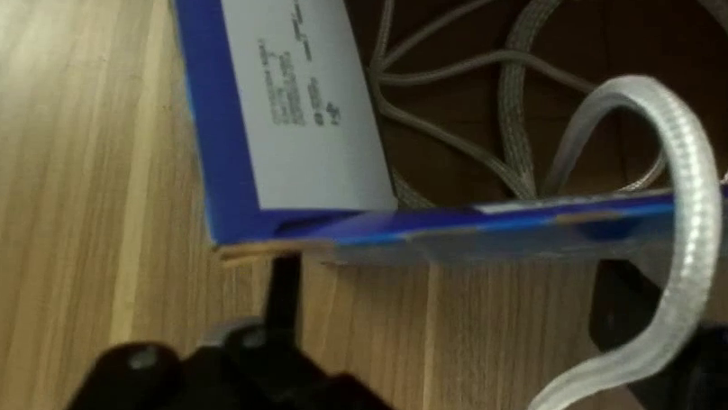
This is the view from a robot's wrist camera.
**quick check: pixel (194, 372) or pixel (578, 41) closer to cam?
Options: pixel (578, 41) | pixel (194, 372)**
pixel (194, 372)

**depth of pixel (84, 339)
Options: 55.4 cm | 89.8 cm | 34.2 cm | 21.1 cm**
34.2 cm

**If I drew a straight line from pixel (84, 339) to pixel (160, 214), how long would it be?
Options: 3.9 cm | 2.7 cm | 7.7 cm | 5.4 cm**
7.7 cm

